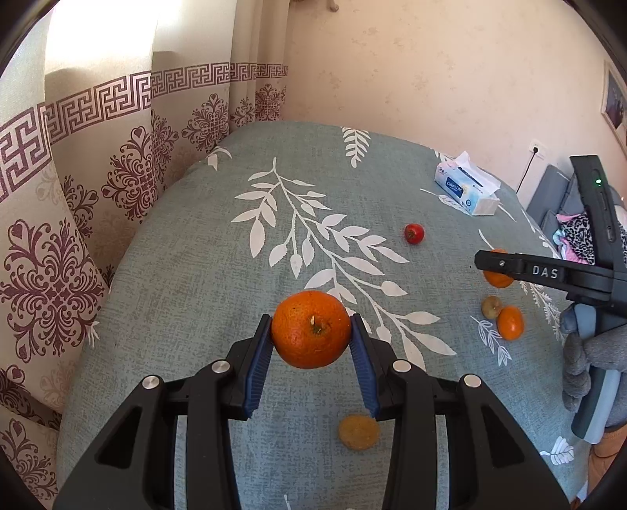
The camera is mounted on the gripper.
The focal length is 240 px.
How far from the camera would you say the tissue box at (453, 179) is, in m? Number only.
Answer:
0.388
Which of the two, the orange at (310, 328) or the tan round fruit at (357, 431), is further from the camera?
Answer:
tan round fruit
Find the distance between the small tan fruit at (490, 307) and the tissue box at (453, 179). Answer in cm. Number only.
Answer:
27.9
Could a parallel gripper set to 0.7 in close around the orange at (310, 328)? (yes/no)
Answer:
no
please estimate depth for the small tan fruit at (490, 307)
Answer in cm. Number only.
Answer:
21.5
